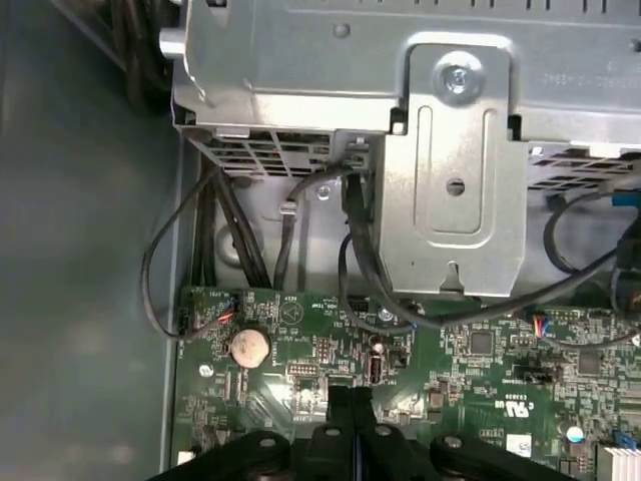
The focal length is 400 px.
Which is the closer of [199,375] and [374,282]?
[374,282]

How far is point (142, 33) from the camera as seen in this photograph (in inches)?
4.72

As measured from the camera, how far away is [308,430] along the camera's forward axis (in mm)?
210

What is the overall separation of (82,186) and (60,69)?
1.34 inches

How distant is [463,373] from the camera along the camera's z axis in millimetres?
211

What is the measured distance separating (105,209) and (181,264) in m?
0.079

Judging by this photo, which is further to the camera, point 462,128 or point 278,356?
point 278,356

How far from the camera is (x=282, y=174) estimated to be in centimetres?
21.4

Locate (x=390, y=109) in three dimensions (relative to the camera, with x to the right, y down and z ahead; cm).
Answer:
(2.4, -4.6, 13.4)

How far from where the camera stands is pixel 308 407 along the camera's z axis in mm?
211

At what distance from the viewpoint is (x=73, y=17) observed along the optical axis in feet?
0.377

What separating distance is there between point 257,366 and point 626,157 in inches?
7.44

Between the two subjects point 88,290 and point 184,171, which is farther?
point 184,171

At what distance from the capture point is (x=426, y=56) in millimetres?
133

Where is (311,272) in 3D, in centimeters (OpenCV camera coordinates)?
(-0.3, 1.5, 22.6)

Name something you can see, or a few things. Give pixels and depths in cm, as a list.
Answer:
- coin battery (249, 347): 20.6 cm
- green motherboard (481, 351): 21.1 cm

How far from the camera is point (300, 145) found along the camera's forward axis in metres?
0.158

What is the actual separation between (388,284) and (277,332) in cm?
9.5
